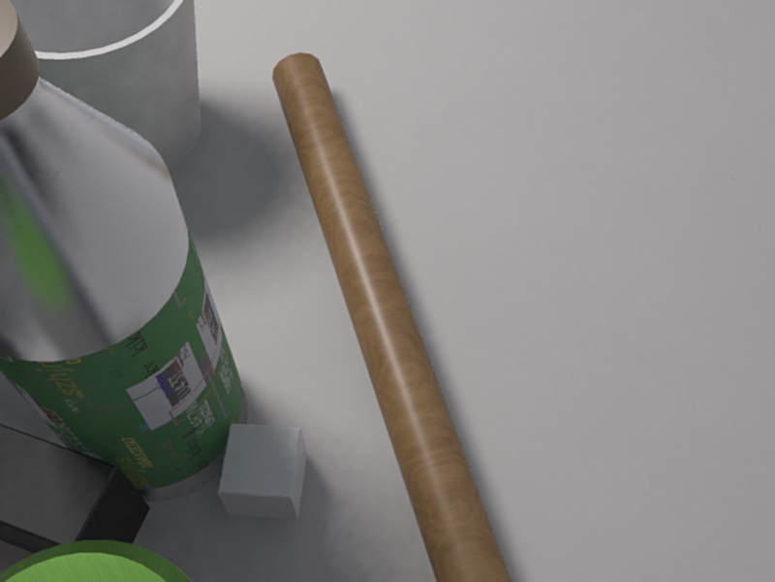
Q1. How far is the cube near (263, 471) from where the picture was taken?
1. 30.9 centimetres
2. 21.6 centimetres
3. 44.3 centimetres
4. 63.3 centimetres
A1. 1.

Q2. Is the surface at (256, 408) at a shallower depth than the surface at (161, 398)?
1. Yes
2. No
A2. 2.

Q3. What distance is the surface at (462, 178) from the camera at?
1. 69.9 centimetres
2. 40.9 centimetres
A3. 2.

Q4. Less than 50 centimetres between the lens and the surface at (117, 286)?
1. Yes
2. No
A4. 1.

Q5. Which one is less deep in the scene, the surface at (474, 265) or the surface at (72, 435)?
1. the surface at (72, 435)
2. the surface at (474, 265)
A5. 1.

